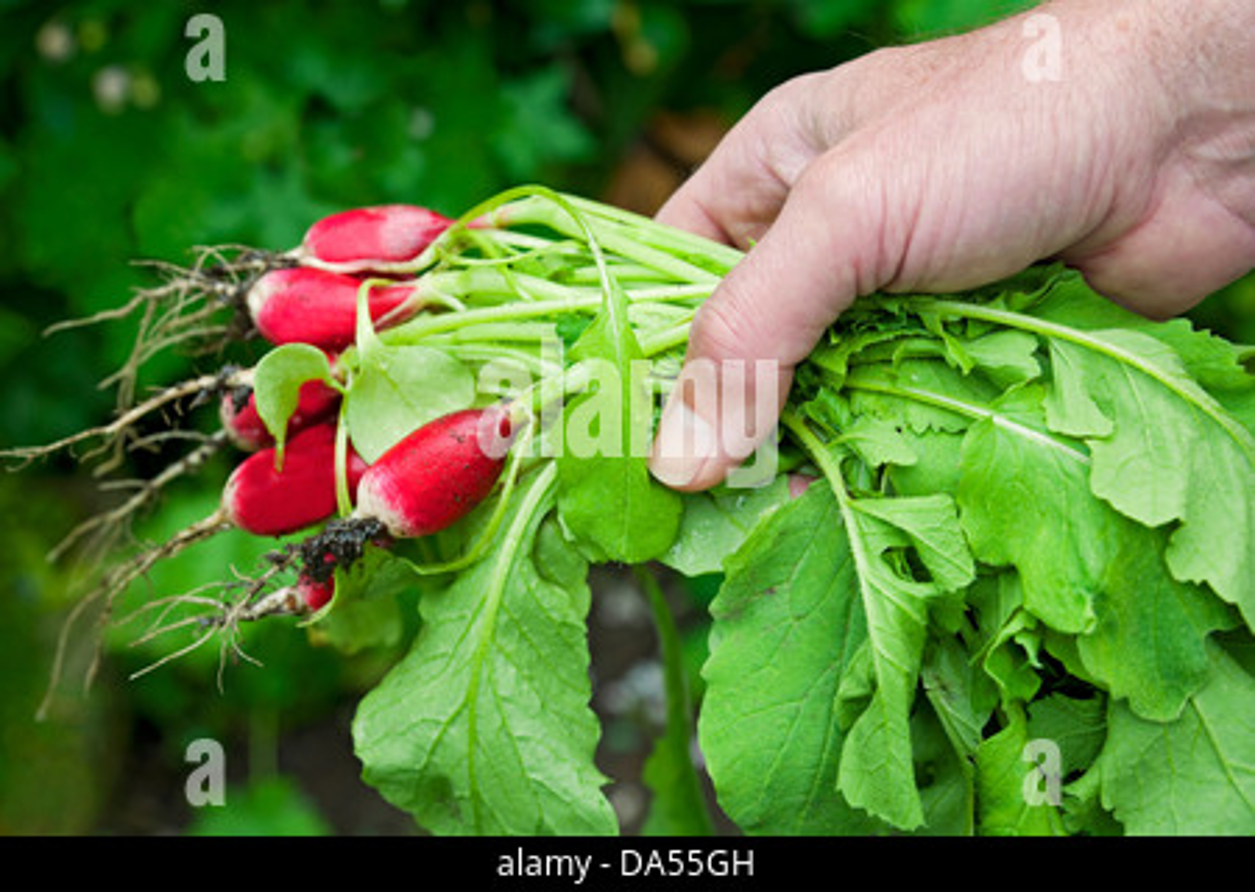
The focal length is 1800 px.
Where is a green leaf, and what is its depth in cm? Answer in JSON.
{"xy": [495, 698], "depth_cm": 39.9}
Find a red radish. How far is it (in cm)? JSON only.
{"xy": [322, 308], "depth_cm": 42.4}
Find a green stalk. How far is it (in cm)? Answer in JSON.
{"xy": [595, 232], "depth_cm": 41.9}
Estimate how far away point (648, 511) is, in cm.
38.8
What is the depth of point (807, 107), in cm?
46.3
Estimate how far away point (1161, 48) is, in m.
0.398
